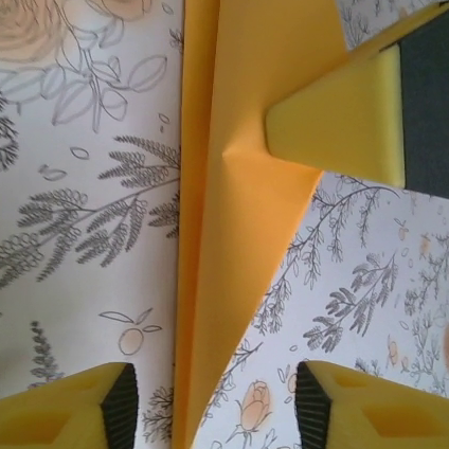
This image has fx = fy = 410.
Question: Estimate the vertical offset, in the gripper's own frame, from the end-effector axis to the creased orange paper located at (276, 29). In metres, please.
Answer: 0.072 up

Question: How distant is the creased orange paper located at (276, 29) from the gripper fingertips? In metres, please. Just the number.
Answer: 0.101

